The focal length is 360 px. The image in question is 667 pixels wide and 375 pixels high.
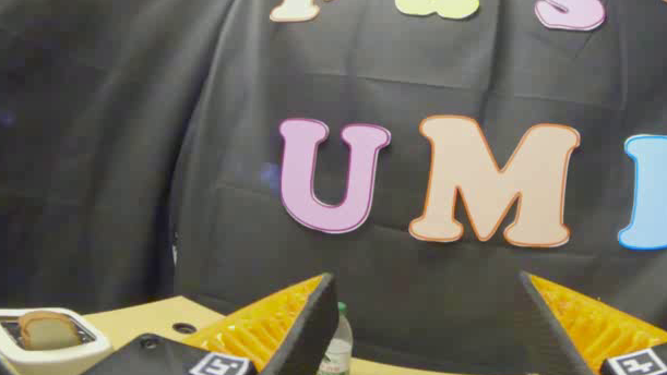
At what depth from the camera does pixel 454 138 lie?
731 millimetres

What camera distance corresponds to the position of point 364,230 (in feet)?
2.64

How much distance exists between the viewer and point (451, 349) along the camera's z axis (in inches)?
28.47

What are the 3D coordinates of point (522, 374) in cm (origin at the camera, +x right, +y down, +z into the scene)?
(39.1, 53.4, 65.4)

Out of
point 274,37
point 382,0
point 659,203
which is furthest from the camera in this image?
point 274,37

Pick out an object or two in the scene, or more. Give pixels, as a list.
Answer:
- white toaster (39, 346)
- green cap (342, 309)

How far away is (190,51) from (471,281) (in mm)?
1044

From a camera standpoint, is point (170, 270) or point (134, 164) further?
point (170, 270)

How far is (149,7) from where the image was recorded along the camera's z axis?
33.12 inches

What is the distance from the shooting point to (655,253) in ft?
1.82

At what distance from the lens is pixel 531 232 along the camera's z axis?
2.169 ft

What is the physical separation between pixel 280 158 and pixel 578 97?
73.9 centimetres

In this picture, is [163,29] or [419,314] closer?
[419,314]

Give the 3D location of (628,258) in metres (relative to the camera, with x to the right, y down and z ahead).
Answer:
(0.627, 0.215, 0.583)

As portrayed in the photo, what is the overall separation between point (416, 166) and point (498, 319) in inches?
17.36

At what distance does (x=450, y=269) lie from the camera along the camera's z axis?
0.73 meters

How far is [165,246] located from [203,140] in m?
0.38

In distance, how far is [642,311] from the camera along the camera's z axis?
21.91 inches
